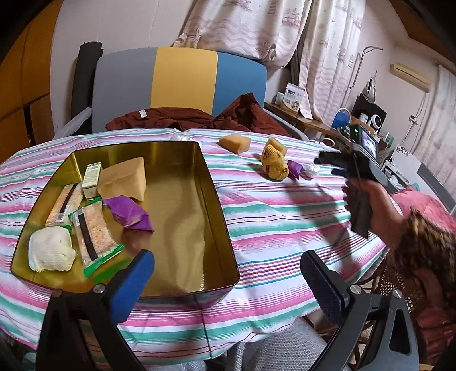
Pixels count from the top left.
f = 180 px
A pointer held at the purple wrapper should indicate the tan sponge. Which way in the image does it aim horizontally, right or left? Right.
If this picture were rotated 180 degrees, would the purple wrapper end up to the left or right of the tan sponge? Right.
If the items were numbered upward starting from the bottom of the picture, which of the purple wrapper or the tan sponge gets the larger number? The tan sponge.
